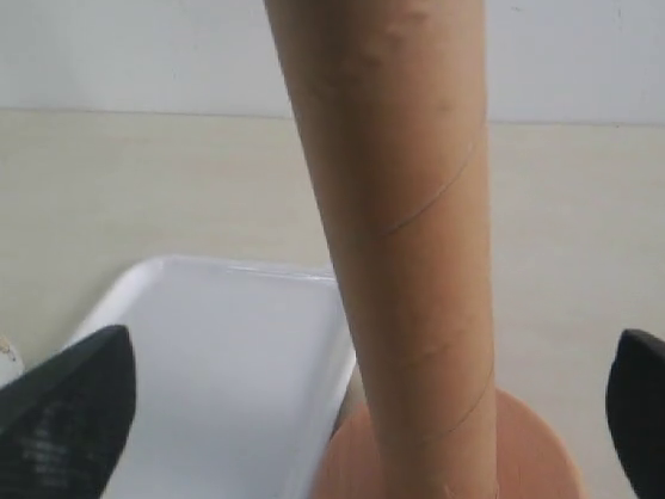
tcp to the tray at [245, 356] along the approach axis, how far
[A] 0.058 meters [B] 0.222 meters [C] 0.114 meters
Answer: B
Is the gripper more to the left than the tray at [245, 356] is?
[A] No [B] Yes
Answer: A
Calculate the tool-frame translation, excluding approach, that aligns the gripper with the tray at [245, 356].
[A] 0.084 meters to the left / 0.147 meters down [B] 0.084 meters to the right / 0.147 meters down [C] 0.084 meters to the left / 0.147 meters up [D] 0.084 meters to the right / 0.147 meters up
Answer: A
